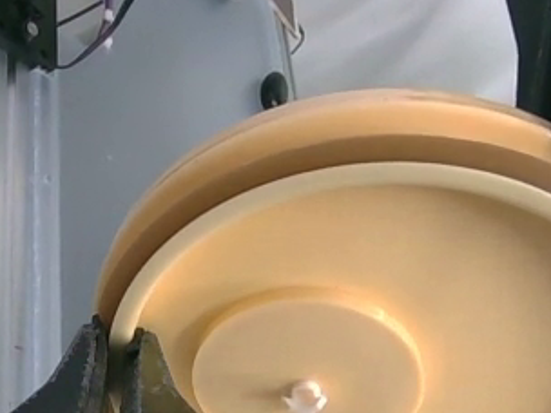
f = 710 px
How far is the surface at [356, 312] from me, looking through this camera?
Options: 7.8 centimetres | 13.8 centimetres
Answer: 13.8 centimetres
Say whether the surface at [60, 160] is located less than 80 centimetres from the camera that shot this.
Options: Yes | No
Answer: Yes
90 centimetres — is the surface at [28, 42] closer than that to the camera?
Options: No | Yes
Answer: Yes
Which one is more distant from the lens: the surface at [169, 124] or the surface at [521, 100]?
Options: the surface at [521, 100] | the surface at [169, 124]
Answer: the surface at [169, 124]
